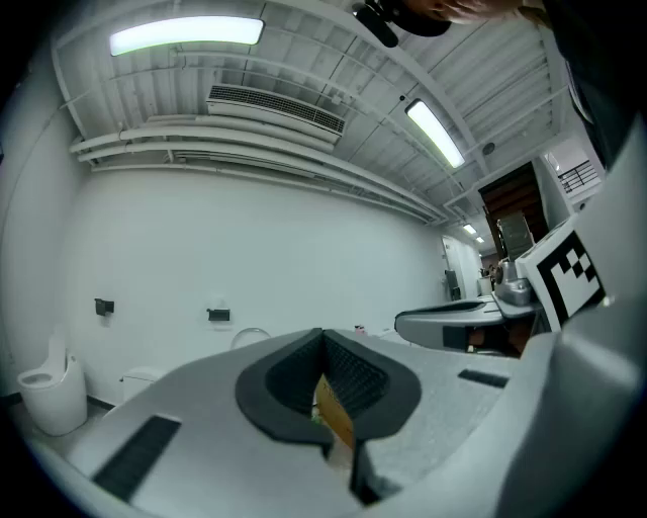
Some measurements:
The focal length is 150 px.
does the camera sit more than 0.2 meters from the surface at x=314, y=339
no
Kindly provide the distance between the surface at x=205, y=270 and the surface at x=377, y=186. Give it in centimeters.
232.6 centimeters
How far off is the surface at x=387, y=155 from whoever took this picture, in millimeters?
1866 millimeters
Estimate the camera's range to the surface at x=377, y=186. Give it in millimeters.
2030 millimeters
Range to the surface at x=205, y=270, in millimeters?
1117 millimeters
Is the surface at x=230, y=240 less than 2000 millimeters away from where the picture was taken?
yes
